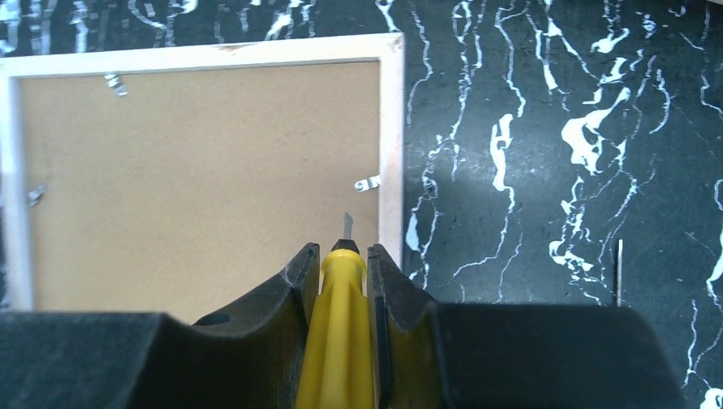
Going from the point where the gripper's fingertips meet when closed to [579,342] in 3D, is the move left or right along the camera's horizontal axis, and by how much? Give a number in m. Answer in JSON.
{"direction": "right", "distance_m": 0.027}

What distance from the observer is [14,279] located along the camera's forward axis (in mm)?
317

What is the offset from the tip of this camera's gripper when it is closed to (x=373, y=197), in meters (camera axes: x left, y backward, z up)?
(-0.016, -0.115, 0.025)

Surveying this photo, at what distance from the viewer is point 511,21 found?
247 mm

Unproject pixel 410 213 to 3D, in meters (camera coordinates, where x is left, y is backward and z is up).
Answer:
(-0.035, -0.268, -0.004)

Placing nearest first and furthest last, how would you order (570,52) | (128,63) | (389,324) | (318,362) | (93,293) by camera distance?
(389,324) → (318,362) → (570,52) → (128,63) → (93,293)

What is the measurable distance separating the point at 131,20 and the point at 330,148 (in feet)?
0.656

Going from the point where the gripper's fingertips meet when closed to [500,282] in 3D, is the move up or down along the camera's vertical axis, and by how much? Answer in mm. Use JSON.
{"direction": "down", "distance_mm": 35}

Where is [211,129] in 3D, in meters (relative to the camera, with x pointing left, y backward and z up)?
(0.114, -0.280, 0.060)

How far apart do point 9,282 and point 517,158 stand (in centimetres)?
45.1

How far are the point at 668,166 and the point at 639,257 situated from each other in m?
0.062

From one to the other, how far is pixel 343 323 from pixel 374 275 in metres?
0.021

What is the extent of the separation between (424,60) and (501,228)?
0.130 metres

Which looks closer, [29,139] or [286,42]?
[286,42]

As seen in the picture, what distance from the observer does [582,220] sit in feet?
0.813

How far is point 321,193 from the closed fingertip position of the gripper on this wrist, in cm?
12.5

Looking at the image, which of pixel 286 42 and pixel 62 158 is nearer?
pixel 286 42

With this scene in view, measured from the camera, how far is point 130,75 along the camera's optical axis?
0.290m

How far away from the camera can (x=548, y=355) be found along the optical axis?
31 mm

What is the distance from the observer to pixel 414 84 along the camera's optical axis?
10.27 inches

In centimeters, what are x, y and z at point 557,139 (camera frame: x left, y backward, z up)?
(-13.1, -24.7, 4.6)

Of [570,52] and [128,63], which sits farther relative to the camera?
[128,63]

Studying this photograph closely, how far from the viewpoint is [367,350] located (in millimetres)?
113

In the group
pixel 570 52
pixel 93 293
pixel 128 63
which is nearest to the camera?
pixel 570 52

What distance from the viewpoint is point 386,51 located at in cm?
25.2

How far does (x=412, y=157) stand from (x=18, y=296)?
35.7 centimetres

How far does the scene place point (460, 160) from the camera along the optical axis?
259 millimetres
